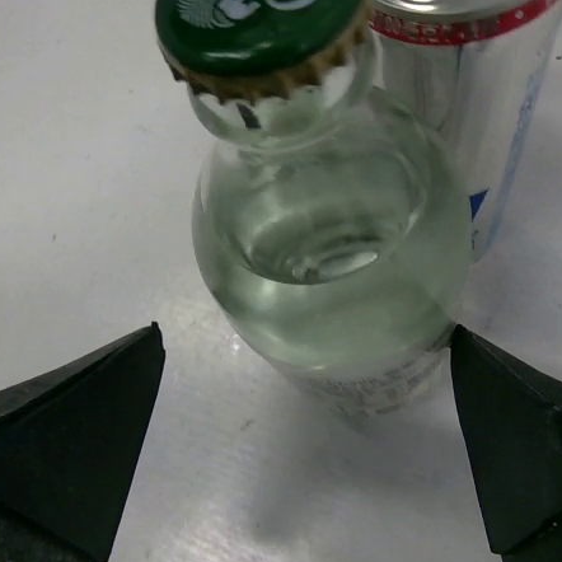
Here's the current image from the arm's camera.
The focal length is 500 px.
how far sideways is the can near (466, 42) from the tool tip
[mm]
36 mm right.
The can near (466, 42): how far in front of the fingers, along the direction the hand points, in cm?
About 2.5 cm.
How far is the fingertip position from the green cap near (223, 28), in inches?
About 4.0 in.
